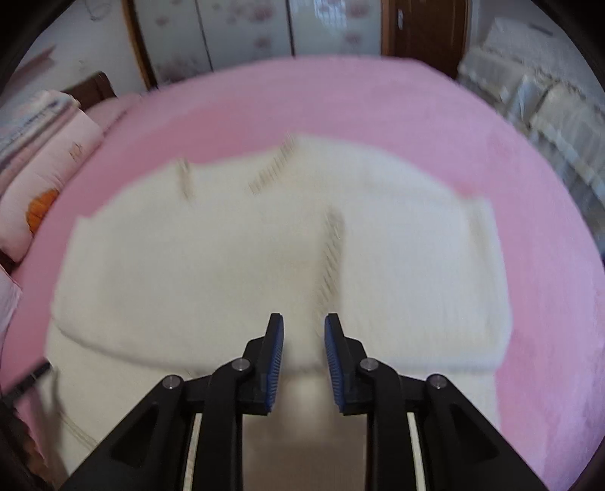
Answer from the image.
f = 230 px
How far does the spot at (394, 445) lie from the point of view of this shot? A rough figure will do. The depth is 4 cm.
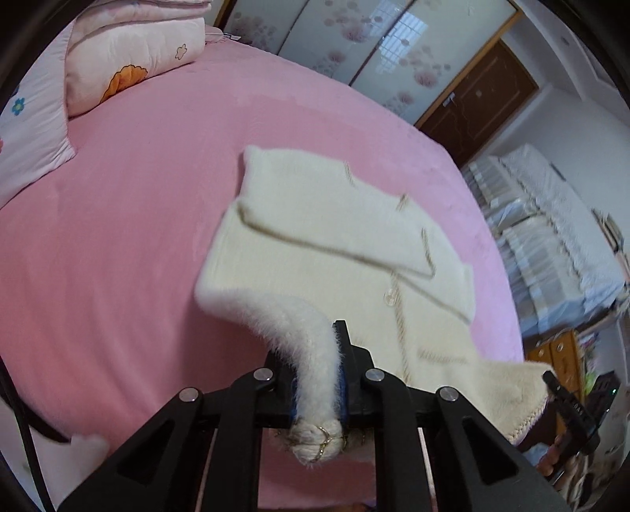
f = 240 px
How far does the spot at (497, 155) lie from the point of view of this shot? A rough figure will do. The depth is 203 cm.
